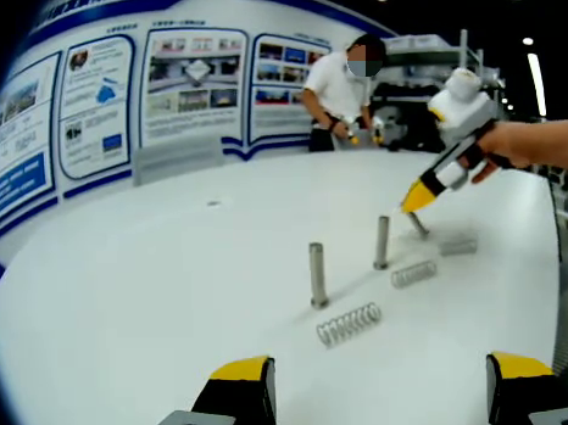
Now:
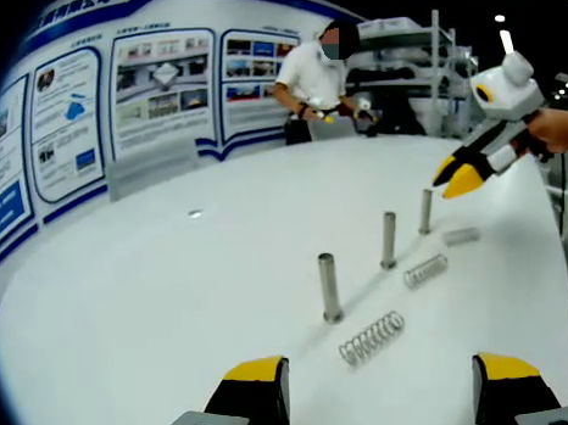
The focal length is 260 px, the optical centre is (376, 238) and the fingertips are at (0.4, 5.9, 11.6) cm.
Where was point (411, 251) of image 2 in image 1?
[404, 255]
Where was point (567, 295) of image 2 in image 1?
[552, 305]
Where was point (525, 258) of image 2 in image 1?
[518, 271]
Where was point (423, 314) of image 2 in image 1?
[406, 311]
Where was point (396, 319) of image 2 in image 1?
[374, 310]
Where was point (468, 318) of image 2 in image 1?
[450, 319]
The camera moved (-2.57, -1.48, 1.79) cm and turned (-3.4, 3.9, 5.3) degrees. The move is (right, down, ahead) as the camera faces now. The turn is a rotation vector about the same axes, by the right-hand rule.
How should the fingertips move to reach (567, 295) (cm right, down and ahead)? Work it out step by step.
Match in image 1: (552, 305)
Lens distortion: too large to triangulate
Estimated depth ≈ 21.5 cm
Right of the camera ≈ 20.1 cm
Down from the camera ≈ 6.0 cm
Offset = (right, down, depth) − fingertips = (20.1, 6.0, 21.5) − (0.4, 5.9, 11.6) = (19.7, 0.1, 9.9) cm
Is that point where the fingertips would close? no
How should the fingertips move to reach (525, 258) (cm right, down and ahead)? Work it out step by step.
Match in image 1: (518, 271)
Lens distortion: too large to triangulate
Estimated depth ≈ 28.2 cm
Right of the camera ≈ 18.4 cm
Down from the camera ≈ 2.5 cm
Offset = (right, down, depth) − fingertips = (18.4, 2.5, 28.2) − (0.4, 5.9, 11.6) = (18.0, -3.4, 16.6) cm
Is that point where the fingertips would close? no
